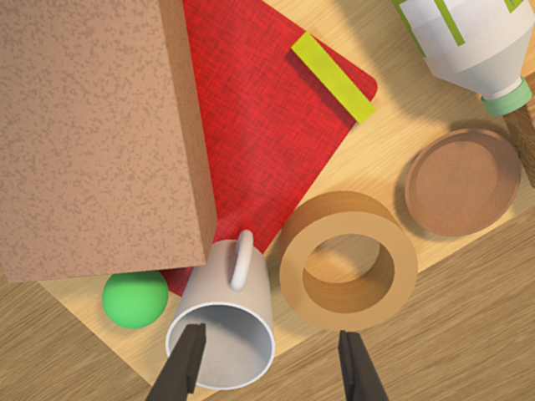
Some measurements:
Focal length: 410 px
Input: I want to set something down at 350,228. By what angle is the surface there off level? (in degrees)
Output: 0
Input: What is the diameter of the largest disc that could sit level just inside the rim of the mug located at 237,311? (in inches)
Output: 2.9
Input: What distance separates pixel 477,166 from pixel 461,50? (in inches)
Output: 4.9
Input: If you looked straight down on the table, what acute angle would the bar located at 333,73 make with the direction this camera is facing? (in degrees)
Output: 44
